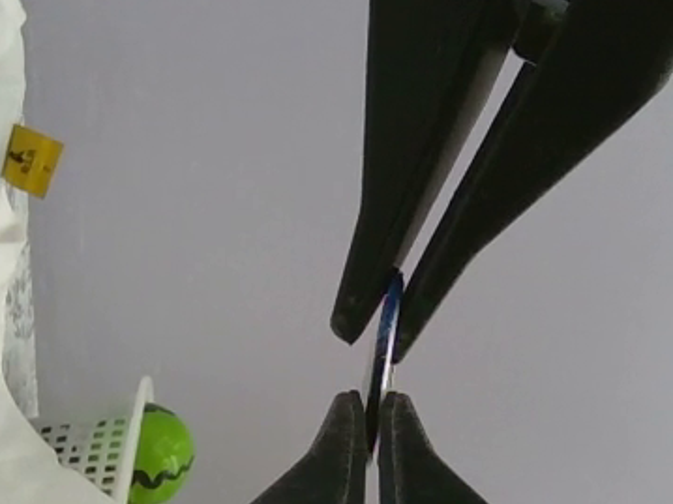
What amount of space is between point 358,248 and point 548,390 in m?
0.646

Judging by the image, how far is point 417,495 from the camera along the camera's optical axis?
0.088 metres

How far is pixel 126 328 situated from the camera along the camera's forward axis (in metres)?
0.685

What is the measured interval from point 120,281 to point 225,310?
0.315 ft

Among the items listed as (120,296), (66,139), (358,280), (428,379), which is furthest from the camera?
(428,379)

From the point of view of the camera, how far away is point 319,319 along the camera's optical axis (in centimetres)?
70.6

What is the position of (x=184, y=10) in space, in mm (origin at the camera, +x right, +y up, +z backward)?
(-118, 188, -600)

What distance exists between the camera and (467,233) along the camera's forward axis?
0.139 metres

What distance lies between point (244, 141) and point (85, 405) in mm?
295

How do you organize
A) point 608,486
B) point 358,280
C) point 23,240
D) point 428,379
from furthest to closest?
point 608,486, point 428,379, point 23,240, point 358,280

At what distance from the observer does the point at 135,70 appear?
0.610m

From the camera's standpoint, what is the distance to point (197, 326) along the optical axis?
694 mm

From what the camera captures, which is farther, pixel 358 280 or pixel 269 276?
pixel 269 276

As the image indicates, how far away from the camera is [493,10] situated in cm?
13.4

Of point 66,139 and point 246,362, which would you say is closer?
point 66,139

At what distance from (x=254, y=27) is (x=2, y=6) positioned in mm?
223

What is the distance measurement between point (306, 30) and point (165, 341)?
1.005ft

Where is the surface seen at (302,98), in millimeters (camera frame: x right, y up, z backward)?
(-27, 128, -634)

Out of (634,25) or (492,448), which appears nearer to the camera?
(634,25)

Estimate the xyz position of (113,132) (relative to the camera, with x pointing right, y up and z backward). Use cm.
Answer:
(-18.2, 9.7, -62.3)

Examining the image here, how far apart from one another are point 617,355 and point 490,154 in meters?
0.661

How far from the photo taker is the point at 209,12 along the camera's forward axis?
0.603 m

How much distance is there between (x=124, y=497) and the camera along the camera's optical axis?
494 mm
